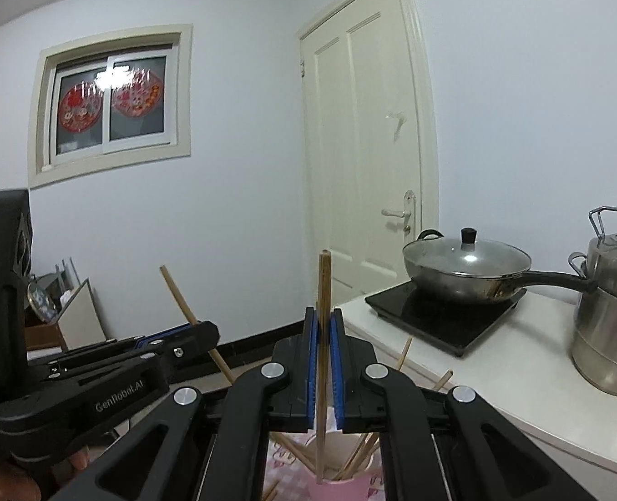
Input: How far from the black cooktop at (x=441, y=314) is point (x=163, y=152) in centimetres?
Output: The distance separating point (x=163, y=152) and the black cooktop at (x=441, y=314) is roughly 148.1 centimetres.
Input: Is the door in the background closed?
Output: Yes, it is.
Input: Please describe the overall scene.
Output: A black gripper holds a wooden stick upright above a pink container that has other sticks in it. To the right, a covered pan rests on a black cooktop on a white counter, with a metal pot nearby. Behind them are pale walls, a cream-coloured door and a small window with round red decorations.
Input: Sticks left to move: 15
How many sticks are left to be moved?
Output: There are 15 sticks left to be moved.
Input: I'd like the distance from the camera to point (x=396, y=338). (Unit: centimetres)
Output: The picture puts point (x=396, y=338) at a depth of 53.4 centimetres.
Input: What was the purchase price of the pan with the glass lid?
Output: The photo cannot show that.
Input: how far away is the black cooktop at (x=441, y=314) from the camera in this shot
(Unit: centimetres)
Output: The range from the camera to the black cooktop at (x=441, y=314) is 52.7 centimetres.
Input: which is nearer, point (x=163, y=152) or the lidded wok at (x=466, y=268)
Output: Of the two, point (x=163, y=152) and the lidded wok at (x=466, y=268), the one nearest the camera is the lidded wok at (x=466, y=268).
